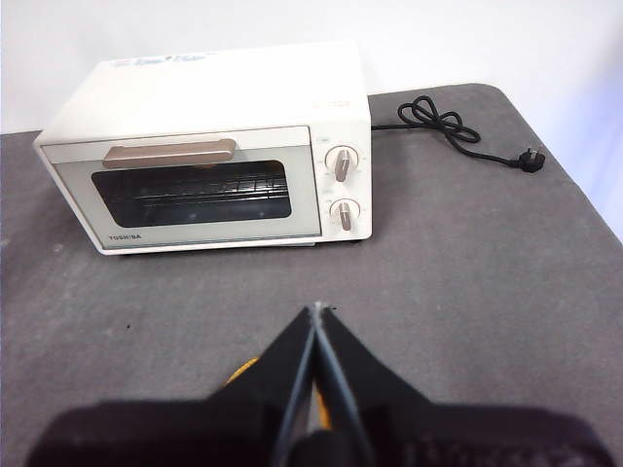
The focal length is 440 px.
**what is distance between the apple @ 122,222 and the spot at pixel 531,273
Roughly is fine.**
I can't tell, because I don't see any apple.

**Work out how far the spot at pixel 7,410 is from the counter @ 466,271. Roughly is fine.**
Somewhere around 540 millimeters.

**So how far away from us is the can @ 337,266 in this picture? Roughly is fine.**
I can't spot any can.

**How far off is the spot at pixel 117,222 from whoever took this picture? Roughly is fine.**
Estimated at 554 millimeters.

**Checking: how far is the spot at pixel 437,265 from the spot at pixel 247,234? Roughly is fine.**
Roughly 247 millimeters in a straight line.

